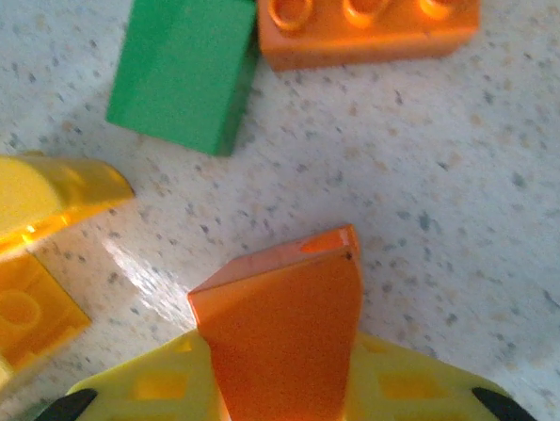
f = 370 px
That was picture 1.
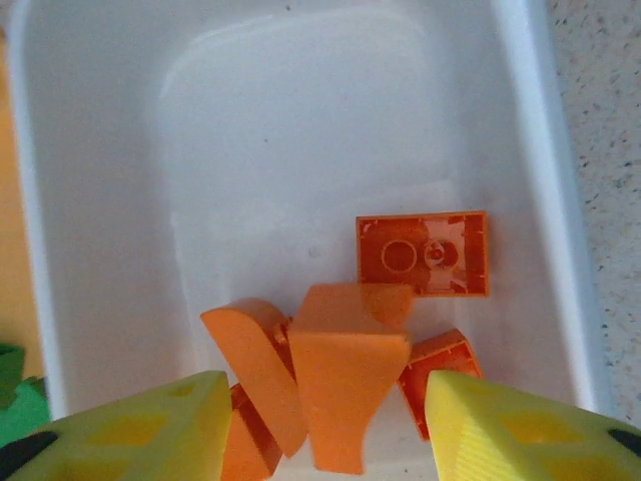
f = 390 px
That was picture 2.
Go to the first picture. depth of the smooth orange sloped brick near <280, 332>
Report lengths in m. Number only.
0.076
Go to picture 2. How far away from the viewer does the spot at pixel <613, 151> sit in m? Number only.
0.158
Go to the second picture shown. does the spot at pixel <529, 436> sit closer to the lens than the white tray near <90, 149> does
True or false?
true
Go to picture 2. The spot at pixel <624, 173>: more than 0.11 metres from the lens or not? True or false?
true
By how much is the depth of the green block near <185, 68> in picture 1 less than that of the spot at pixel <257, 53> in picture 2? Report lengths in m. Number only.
0.086
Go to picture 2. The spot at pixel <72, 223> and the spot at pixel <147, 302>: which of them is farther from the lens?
spot at pixel <147, 302>
